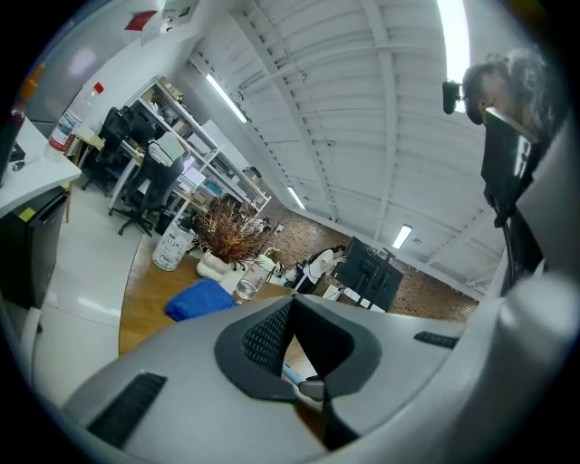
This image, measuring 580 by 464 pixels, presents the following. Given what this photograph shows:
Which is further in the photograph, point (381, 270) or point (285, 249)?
point (285, 249)

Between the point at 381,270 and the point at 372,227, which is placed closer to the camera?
the point at 381,270

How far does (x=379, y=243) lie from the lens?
3.739 meters

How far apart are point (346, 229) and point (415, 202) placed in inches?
96.74

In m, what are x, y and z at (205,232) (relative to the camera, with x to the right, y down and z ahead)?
(-0.239, 0.007, 0.345)

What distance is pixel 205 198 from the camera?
102.30 inches

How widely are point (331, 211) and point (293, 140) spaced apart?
236.7 centimetres

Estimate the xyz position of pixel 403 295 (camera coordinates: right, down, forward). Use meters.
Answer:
(2.970, 1.754, 2.820)

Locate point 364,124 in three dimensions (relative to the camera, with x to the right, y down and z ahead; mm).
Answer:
(1014, -1459, 1486)

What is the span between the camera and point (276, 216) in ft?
17.528

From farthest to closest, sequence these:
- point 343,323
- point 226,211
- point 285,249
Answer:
1. point 285,249
2. point 226,211
3. point 343,323

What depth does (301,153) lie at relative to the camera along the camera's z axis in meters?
2.866

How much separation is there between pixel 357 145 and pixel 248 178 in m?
2.590

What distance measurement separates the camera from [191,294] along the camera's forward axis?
218 millimetres

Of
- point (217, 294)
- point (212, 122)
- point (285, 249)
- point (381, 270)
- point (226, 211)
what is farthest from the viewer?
point (285, 249)

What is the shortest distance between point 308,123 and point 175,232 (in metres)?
2.604

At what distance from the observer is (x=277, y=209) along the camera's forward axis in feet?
17.419

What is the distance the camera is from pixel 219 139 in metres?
2.946

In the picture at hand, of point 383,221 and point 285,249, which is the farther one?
point 285,249

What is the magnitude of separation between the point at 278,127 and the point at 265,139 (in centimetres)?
71.7

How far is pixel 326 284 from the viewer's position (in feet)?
11.898

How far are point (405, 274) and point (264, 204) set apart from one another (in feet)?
14.850

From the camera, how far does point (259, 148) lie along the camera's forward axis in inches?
130.08
